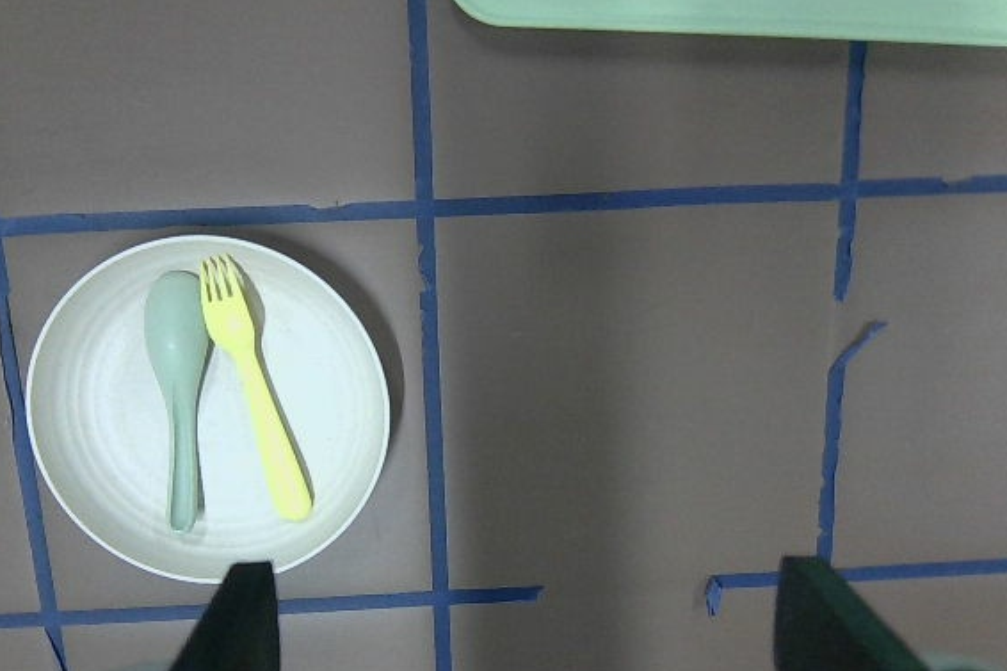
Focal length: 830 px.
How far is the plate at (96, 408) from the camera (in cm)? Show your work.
Physical size ≈ 19.9 cm
Edges: (30, 440), (382, 375)
Apparent size = sqrt((382 - 30)^2 + (440 - 375)^2) = 358 px
Distance = focal length * physical size / apparent size = 830 * 19.9 / 358 = 46.1 cm
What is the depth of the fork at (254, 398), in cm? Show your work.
Physical size ≈ 15.6 cm
Edges: (210, 259), (293, 518)
Apparent size = sqrt((293 - 210)^2 + (518 - 259)^2) = 272 px
Distance = focal length * physical size / apparent size = 830 * 15.6 / 272 = 47.6 cm
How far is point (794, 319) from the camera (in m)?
0.483
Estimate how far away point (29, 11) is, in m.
0.437
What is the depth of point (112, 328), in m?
0.473
